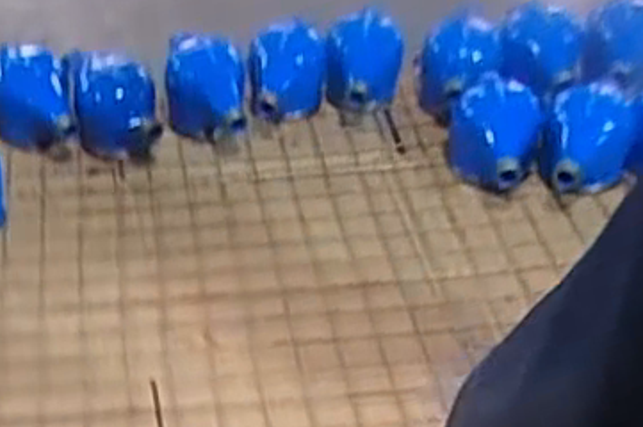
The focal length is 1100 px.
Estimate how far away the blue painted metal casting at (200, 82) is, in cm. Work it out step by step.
Edges: (205, 36), (205, 141)
Real size: about 10.5 cm
Size in pixels = 141 - 36 = 105 px
Depth = focal length * real size / size in pixels = 1100 * 10.5 / 105 = 110.0 cm
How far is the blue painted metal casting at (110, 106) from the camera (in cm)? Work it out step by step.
Edges: (116, 54), (116, 160)
Real size: about 10.3 cm
Size in pixels = 160 - 54 = 106 px
Depth = focal length * real size / size in pixels = 1100 * 10.3 / 106 = 106.9 cm
